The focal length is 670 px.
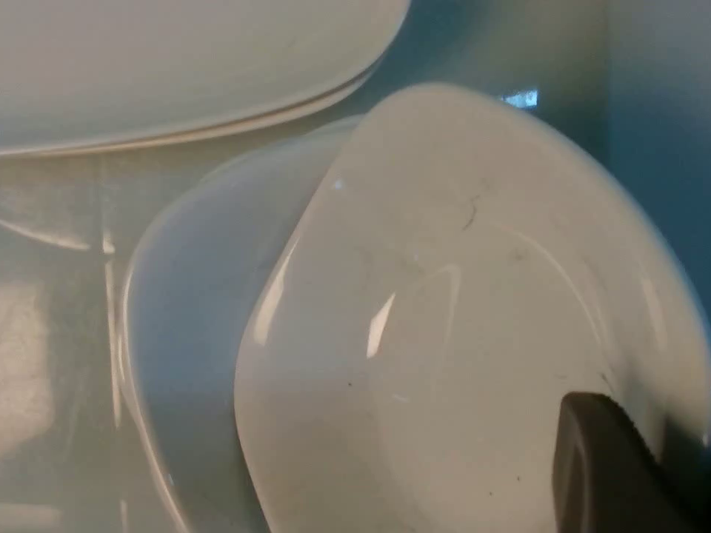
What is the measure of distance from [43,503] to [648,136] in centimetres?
24.9

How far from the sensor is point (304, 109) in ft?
0.659

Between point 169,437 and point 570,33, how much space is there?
0.608 ft

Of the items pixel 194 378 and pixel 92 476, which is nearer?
pixel 194 378

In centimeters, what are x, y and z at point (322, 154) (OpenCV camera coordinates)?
(-0.9, -3.2, 19.2)

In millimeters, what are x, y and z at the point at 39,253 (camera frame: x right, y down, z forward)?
(-111, -4, 239)

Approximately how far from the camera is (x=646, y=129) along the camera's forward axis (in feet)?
0.754

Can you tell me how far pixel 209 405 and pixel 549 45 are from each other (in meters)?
0.164

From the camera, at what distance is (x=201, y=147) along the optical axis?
23.2 centimetres

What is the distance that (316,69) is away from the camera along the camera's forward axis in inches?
7.96

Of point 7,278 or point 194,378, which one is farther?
point 7,278

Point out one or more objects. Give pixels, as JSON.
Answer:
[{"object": "dish", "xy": [460, 311]}]

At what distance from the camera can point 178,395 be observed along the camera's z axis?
0.196m

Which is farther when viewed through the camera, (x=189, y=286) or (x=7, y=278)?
(x=7, y=278)

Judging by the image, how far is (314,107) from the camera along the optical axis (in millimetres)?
204

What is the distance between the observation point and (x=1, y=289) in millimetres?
240

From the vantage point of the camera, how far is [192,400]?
7.77 inches
